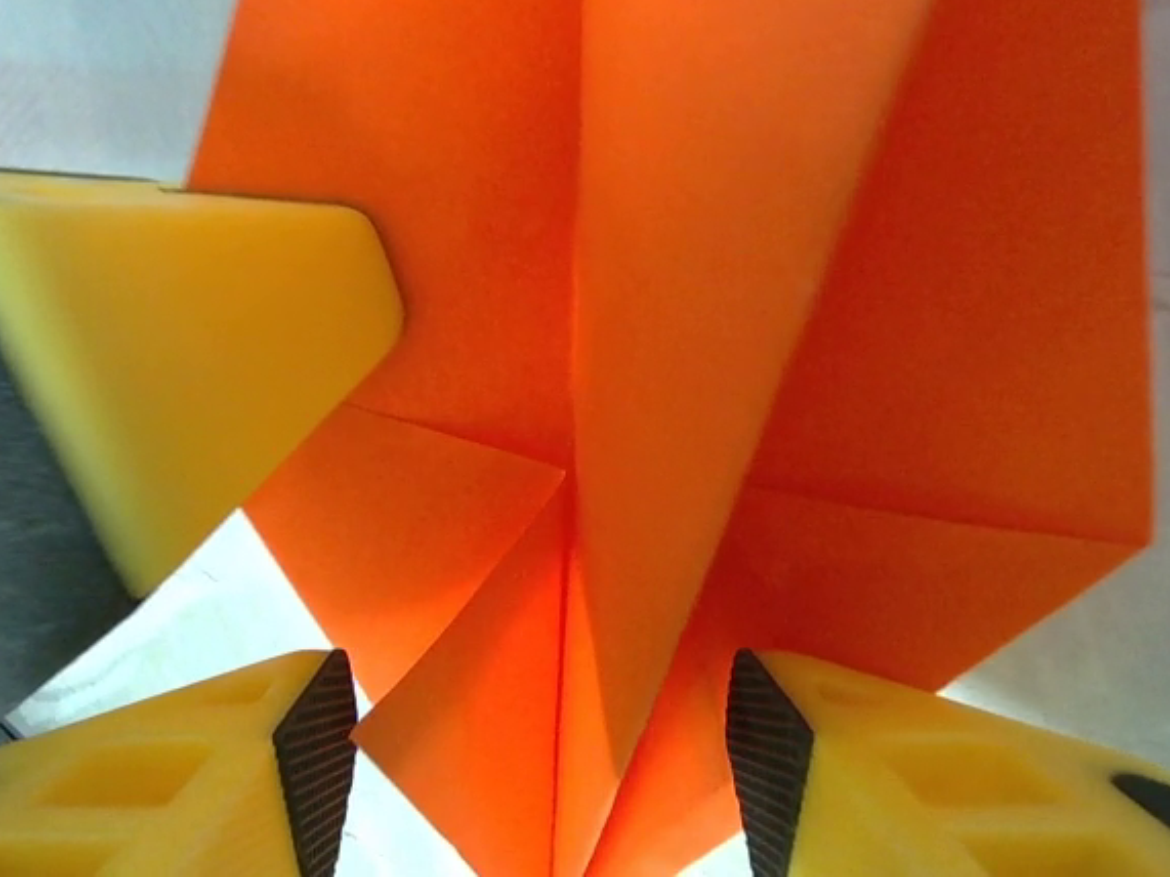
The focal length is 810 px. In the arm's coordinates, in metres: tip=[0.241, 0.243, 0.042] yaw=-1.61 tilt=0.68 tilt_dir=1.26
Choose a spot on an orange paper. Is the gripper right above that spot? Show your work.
Orange paper: pixel (750, 189)
Spot straight below the gripper: (578, 660)
Error right in the picture ~ 0.017 m
Error up in the picture ~ 0.056 m
Picture right, in the arm's axes = (cos(yaw), sin(yaw)) = (cos(-1.61), sin(-1.61)) = (-0.039, -0.999)
Picture up, in the arm's axes = (-sin(yaw), cos(yaw)) = (0.999, -0.039)
Move = error right * picture right + error up * picture up = 0.017 * (-0.039, -0.999) + 0.056 * (0.999, -0.039) = (0.055, -0.019) m
Target = tip + move = (0.241, 0.243) + (0.055, -0.019) = (0.296, 0.224) m
Length of the move = sqrt(0.055**2 + (-0.019)**2) = 0.058 m
Lined up (within 0.02 m)? 0.058 >= 0.02, so no
